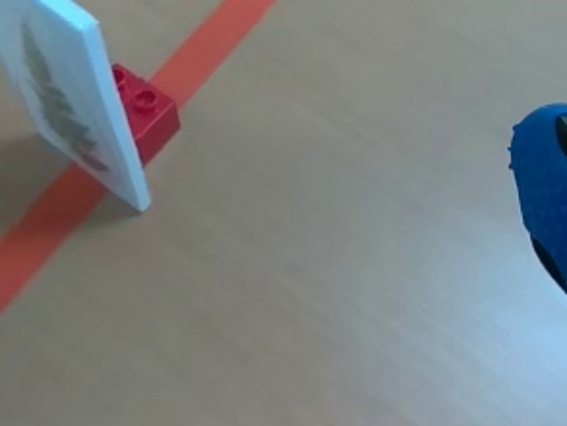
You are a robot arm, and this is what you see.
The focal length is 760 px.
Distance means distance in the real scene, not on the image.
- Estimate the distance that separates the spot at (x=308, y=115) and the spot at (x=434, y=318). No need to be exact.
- approx 9 cm
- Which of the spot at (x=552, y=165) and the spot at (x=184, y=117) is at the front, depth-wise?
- Going with the spot at (x=552, y=165).
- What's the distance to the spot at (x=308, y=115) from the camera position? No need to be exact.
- About 31 cm.
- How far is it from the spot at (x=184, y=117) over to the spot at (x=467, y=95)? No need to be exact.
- 12 cm
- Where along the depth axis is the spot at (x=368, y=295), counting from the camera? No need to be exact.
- Close to 28 cm.
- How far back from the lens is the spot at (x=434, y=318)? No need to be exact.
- 28 cm or so.
